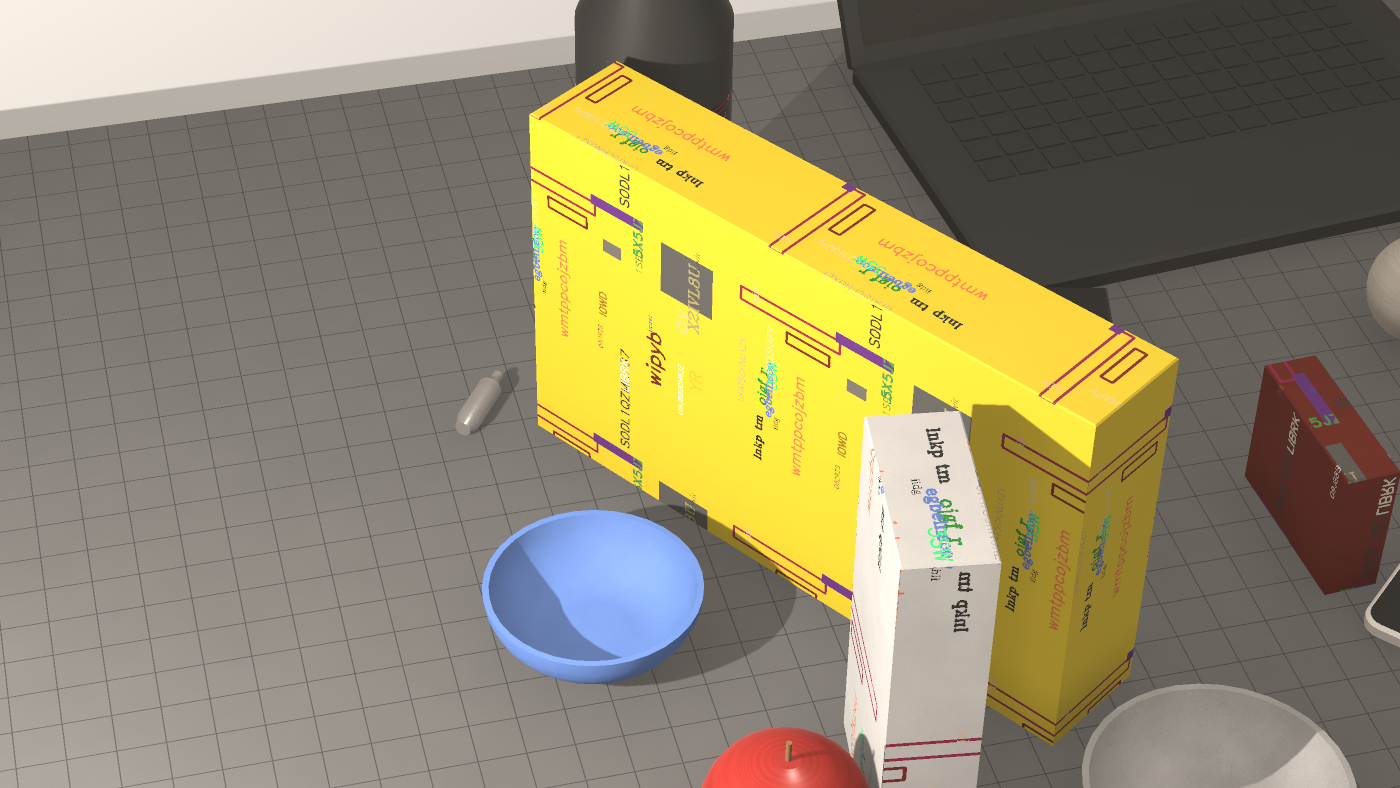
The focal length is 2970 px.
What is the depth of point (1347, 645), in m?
1.365
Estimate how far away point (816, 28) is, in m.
1.873
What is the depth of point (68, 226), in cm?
158.8
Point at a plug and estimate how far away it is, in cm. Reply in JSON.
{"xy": [479, 404], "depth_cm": 146.6}
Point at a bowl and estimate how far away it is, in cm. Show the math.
Pixel: (593, 595)
Opposite edges: (483, 597), (702, 597)
Size in the image = 702 - 483 = 219 px
Physical size ≈ 9.9 cm
Distance = focal length * physical size / size in the image = 2970 * 9.9 / 219 = 134.3 cm
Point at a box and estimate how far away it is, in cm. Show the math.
Pixel: (1321, 474)
Opposite edges: (1261, 383), (1380, 560)
Size in the image = sqrt((1380 - 1261)^2 + (560 - 383)^2) = 213 px
Physical size ≈ 10.0 cm
Distance = focal length * physical size / size in the image = 2970 * 10.0 / 213 = 139.4 cm
